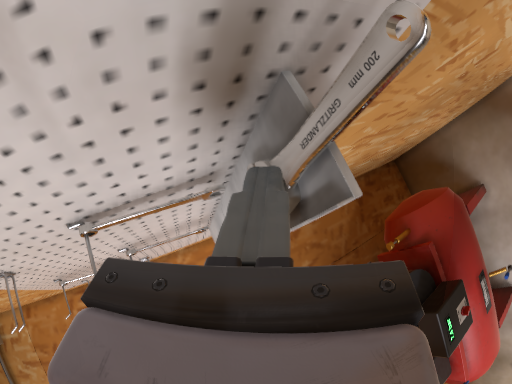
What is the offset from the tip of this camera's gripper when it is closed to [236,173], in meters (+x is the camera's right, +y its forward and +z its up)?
(-0.030, 0.155, 0.020)

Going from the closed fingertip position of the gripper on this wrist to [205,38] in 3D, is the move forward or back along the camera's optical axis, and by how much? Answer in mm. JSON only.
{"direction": "back", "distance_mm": 47}

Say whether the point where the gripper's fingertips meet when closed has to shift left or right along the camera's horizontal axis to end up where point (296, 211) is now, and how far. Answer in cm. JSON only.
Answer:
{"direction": "right", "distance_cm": 2.7}

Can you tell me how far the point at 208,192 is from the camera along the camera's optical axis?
269mm

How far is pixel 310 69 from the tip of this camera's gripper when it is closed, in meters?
0.096

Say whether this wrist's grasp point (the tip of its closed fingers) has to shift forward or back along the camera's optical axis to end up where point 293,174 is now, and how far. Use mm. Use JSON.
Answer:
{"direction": "forward", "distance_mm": 19}

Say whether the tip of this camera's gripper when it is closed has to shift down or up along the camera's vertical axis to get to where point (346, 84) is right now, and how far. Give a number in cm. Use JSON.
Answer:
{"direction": "up", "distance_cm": 4.8}

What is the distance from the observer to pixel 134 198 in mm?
251

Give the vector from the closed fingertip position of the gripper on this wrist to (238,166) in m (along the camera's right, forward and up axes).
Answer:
(-0.027, 0.141, 0.027)

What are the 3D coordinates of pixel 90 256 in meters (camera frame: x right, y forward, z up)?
(-0.173, 0.219, -0.067)

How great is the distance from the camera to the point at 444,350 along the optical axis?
53.2cm

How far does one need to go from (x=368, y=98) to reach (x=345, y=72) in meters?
0.017

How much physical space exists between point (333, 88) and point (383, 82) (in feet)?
0.097

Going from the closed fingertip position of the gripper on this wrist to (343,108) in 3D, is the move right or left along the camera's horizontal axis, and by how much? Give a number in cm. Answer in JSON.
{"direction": "right", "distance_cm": 3.7}

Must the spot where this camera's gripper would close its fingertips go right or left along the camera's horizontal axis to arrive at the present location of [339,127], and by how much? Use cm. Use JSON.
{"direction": "right", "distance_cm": 3.7}

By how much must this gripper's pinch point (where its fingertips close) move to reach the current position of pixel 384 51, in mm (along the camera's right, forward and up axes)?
(47, -69, 55)

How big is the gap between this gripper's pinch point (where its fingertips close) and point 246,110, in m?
0.073

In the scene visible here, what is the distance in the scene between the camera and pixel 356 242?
124.8 cm

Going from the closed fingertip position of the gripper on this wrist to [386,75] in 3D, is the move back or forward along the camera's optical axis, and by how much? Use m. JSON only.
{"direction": "back", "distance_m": 0.065}

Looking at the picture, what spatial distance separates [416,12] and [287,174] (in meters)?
0.132
